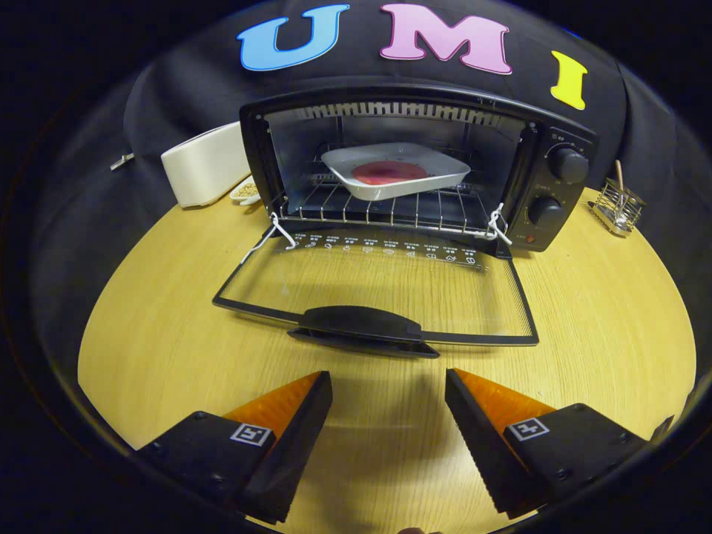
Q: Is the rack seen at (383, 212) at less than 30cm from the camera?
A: Yes
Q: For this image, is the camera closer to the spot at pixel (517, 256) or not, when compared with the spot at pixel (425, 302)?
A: No
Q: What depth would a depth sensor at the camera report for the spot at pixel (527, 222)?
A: 19.7cm
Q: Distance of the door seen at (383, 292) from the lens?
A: 23.3cm
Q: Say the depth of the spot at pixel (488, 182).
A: 23.3cm
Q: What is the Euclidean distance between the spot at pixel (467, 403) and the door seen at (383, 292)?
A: 15.2cm
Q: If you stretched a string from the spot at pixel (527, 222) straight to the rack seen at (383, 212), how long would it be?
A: 15.0cm
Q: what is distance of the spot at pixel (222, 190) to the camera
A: 41.7cm
